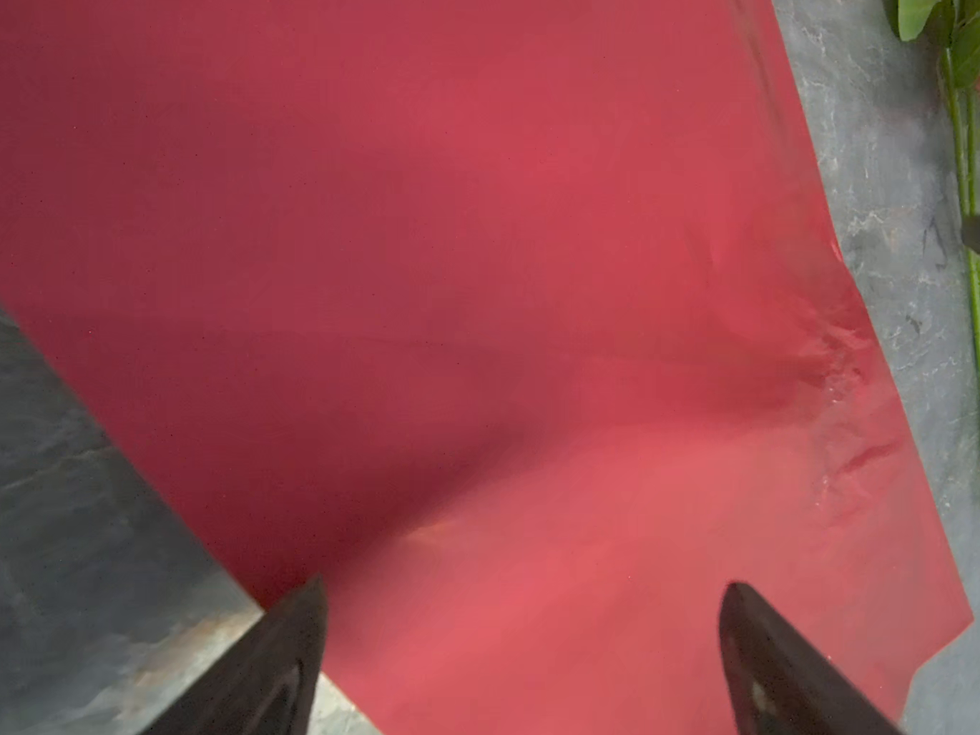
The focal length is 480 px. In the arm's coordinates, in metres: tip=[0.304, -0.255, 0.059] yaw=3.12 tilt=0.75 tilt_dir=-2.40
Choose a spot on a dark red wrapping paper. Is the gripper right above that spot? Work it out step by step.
Dark red wrapping paper: at (383, 197)
Spot straight below the gripper: (416, 548)
Error right in the picture ≈ -0.010 m
Error up in the picture ≈ 0.086 m
Picture right, in the arm's axes = (cos(yaw), sin(yaw)) = (cos(3.12), sin(3.12)) = (-1.000, 0.022)
Picture up, in the arm's axes = (-sin(yaw), cos(yaw)) = (-0.022, -1.000)
Move = error right * picture right + error up * picture up = -0.010 * (-1.000, 0.022) + 0.086 * (-0.022, -1.000) = (0.008, -0.086) m
Target = tip + move = (0.304, -0.255) + (0.008, -0.086) = (0.312, -0.341) m
Length of the move = sqrt(0.008^2 + (-0.086)^2) = 0.086 m
Lined up (within 0.02 m)? 0.086 >= 0.02, so no
